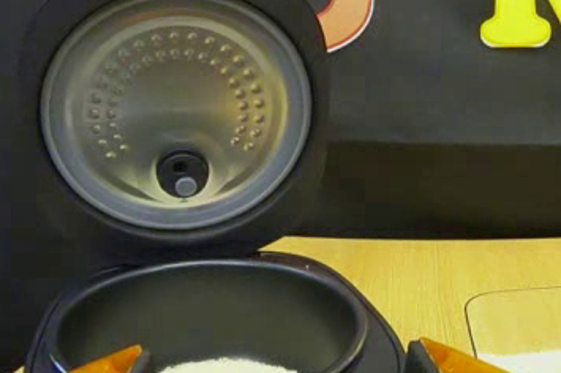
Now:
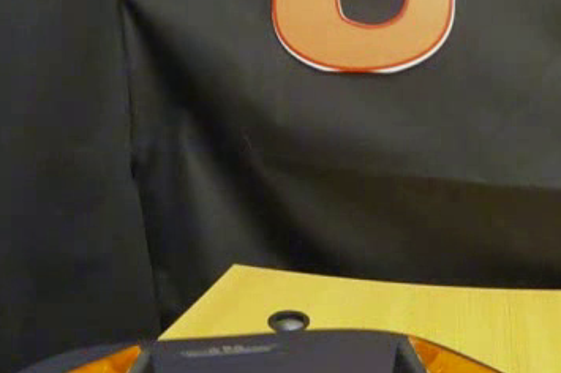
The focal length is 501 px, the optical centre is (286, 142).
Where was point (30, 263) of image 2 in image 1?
[12, 236]
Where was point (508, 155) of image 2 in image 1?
[424, 119]
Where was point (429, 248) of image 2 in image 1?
[363, 206]
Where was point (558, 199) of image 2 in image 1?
[472, 155]
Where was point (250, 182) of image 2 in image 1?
hidden
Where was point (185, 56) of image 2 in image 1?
hidden
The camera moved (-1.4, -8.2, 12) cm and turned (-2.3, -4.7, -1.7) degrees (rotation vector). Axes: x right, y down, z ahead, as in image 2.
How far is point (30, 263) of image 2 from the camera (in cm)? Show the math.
In image 1: (12, 236)
Lens distortion: too large to triangulate
Estimated depth ≈ 76.7 cm
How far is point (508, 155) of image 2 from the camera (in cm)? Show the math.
In image 1: (424, 119)
Lens distortion: too large to triangulate
Estimated depth ≈ 60.6 cm
